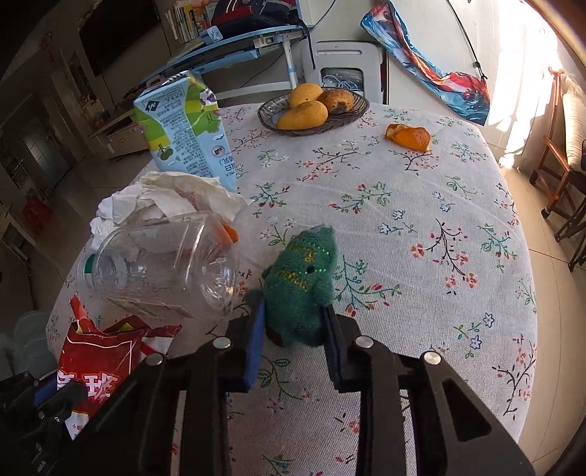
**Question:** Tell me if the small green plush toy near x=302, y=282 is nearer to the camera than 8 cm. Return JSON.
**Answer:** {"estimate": false}

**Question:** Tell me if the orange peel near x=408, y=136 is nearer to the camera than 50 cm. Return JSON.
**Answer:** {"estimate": true}

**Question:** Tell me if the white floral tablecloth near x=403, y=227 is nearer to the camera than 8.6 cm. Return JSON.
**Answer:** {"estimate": false}

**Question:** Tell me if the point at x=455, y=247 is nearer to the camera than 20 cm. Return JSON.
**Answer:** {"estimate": true}

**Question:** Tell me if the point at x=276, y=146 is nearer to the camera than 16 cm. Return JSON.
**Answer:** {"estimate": false}

